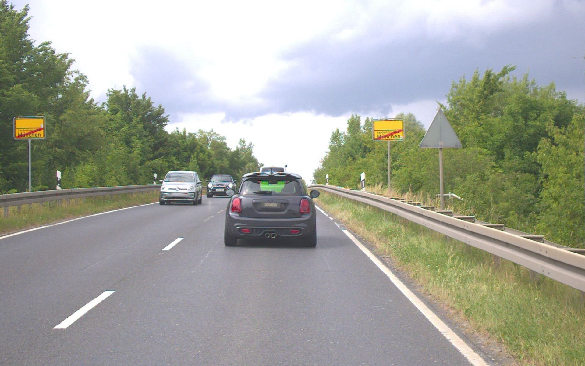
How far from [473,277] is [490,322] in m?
3.22

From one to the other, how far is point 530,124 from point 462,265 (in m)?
21.3

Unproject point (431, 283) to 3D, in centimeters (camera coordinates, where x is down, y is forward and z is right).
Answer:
(132, 1337, 180)

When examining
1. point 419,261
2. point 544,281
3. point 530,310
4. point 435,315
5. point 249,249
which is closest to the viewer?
point 530,310

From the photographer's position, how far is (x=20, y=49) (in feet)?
131

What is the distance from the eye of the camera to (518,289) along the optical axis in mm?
11589

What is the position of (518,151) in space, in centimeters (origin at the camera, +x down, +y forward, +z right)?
(-90, 3410, 744)

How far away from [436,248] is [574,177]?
8.07ft

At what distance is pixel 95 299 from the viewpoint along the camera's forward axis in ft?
38.7

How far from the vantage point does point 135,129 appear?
77.8 m

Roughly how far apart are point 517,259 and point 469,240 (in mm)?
2980

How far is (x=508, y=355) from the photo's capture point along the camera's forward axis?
27.8 ft

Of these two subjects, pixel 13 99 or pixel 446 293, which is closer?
pixel 446 293

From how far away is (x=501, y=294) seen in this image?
11.2m

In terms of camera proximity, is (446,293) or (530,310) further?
(446,293)

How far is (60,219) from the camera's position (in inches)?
1087

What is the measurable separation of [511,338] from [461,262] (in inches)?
226

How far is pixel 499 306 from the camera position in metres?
10.4

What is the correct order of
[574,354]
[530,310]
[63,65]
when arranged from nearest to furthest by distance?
[574,354] < [530,310] < [63,65]

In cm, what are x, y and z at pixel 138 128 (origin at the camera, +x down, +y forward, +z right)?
(-377, 7840, -1142)

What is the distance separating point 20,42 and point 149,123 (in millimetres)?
39116

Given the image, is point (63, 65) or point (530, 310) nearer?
point (530, 310)

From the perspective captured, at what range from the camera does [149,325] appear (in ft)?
33.1
